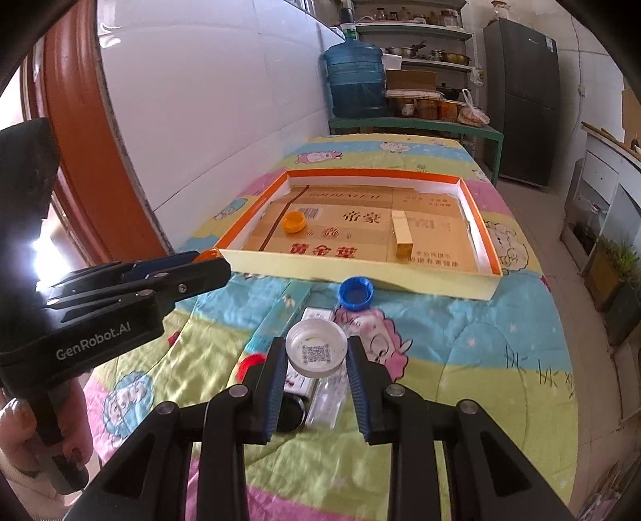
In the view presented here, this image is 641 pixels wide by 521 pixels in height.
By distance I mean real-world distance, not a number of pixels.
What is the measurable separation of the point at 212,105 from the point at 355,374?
477 mm

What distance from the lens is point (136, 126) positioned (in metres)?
0.212

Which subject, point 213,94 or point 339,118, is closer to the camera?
point 213,94

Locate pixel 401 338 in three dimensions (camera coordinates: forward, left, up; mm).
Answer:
(187, -67, -47)

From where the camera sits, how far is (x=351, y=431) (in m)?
0.142

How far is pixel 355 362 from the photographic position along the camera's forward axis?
0.095 m

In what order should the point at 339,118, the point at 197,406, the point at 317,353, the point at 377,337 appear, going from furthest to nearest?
the point at 339,118, the point at 377,337, the point at 317,353, the point at 197,406

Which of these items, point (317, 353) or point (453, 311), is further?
point (453, 311)

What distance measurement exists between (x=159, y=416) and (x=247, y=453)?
11.3cm

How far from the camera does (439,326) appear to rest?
18.8 cm

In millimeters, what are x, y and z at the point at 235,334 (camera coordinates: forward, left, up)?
(215, 76, -50)

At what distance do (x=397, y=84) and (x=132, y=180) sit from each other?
1159 millimetres

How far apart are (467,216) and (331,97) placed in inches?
39.41

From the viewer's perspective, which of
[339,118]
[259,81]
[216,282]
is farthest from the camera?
[339,118]

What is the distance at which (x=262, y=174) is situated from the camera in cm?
53.2

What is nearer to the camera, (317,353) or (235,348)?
(317,353)

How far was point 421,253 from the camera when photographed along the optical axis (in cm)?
25.2

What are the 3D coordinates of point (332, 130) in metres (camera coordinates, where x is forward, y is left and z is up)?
(0.973, -0.067, 0.680)

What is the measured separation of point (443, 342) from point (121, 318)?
0.208 metres

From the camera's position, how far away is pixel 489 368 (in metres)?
0.152

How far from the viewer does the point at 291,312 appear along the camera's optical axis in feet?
0.701

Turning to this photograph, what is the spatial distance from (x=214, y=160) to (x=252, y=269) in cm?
25.9

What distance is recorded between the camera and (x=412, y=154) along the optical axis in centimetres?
50.5
